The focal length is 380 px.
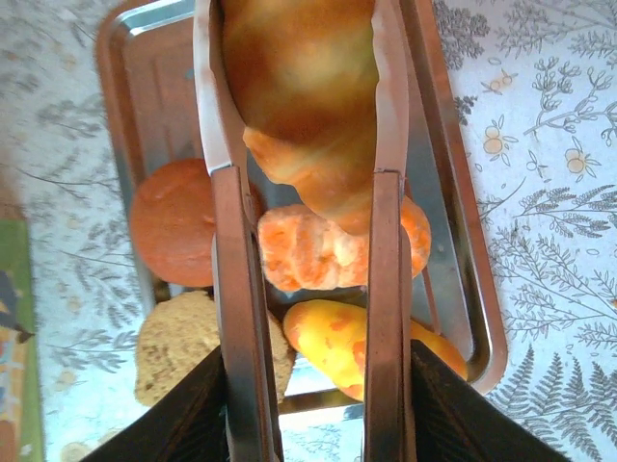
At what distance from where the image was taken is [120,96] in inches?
11.76

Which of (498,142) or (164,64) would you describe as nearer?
(498,142)

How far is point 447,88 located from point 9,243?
357 mm

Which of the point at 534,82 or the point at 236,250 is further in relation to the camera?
the point at 534,82

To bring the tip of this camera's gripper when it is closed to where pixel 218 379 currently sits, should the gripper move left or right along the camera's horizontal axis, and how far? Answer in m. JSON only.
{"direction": "left", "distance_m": 0.021}

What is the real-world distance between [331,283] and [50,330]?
250mm

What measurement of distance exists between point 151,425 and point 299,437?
26.4cm

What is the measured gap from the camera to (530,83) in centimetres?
26.4

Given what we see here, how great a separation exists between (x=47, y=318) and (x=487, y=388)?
353mm

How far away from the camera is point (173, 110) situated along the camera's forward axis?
299 millimetres

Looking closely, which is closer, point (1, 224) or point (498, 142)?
point (498, 142)

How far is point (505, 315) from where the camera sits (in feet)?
0.877

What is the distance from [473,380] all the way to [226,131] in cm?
25.1

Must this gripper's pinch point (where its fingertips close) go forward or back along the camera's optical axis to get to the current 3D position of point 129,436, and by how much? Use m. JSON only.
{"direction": "back", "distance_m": 0.041}

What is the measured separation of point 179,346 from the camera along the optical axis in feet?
0.877

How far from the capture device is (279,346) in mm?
264

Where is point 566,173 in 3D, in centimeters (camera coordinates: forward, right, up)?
(26.1, 18.0, 4.3)

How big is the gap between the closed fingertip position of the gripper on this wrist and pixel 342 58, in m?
0.081

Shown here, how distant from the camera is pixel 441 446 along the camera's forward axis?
67 mm

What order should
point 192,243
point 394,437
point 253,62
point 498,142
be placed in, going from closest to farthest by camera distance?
point 394,437
point 253,62
point 192,243
point 498,142

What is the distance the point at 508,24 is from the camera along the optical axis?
0.873 ft

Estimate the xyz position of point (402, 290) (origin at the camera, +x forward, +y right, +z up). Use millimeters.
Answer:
(81, 20, -12)

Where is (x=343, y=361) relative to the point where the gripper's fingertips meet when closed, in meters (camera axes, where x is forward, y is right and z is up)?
(0.149, 0.020, -0.051)

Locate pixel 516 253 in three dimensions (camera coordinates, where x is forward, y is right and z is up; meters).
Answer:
(0.266, 0.147, -0.014)

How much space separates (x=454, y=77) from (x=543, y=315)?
0.182 metres

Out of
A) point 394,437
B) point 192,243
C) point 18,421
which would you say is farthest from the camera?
point 18,421

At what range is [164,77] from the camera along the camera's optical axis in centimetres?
30.0
